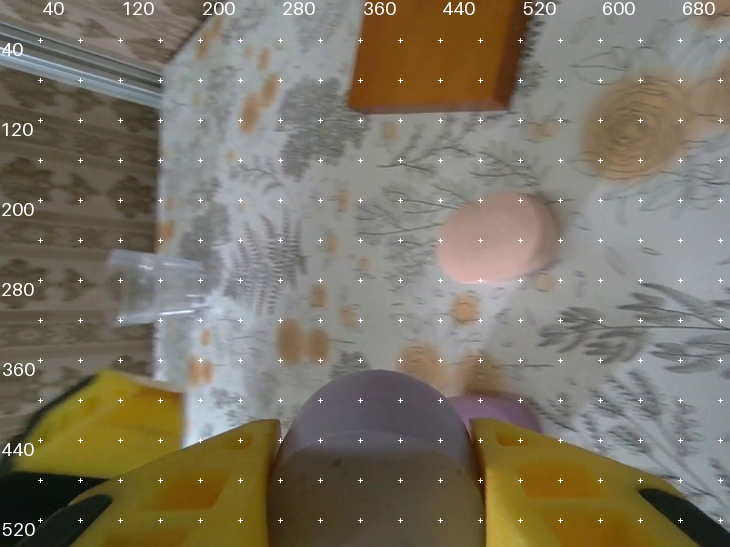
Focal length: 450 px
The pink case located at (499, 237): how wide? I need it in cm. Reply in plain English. Best guess: 4.2 centimetres.
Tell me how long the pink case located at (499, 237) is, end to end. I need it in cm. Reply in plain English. Estimated 6.1 centimetres.
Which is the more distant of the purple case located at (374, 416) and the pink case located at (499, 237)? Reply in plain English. My answer is the pink case.
